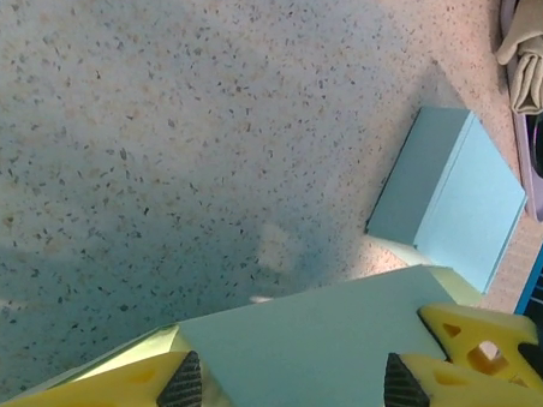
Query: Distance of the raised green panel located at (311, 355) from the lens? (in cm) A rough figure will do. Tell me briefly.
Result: About 12 centimeters.
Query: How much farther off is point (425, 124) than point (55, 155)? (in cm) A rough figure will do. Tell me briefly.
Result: Around 14 centimeters, I think.
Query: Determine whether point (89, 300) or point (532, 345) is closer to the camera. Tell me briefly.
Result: Closer: point (532, 345)
